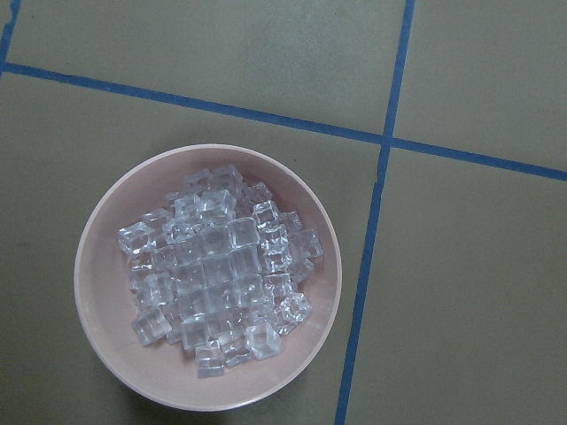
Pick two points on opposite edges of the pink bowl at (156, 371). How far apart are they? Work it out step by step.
True size ≈ 20.1 cm
Edges: (74, 277), (341, 277)
Size in the image = 341 − 74 = 267 px
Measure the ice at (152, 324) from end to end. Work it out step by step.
True size ≈ 2.6 cm
Edges: (136, 333), (164, 318)
Size in the image = √((164 − 136)² + (333 − 318)²) = 32 px
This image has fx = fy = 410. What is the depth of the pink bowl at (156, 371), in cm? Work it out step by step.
Distance = focal length × true size ÷ size in the image = 410 × 20.1 ÷ 267 = 30.9 cm
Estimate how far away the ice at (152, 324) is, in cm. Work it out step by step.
Distance = focal length × true size ÷ size in the image = 410 × 2.6 ÷ 32 = 33.3 cm
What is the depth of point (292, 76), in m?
0.427
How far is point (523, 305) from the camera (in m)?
0.419
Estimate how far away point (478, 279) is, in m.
0.419
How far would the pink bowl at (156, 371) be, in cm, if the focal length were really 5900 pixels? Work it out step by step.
Distance = focal length × true size ÷ size in the image = 5900 × 20.1 ÷ 267 = 444.2 cm
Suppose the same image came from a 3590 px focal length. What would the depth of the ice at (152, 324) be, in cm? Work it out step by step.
Distance = focal length × true size ÷ size in the image = 3590 × 2.6 ÷ 32 = 291.7 cm
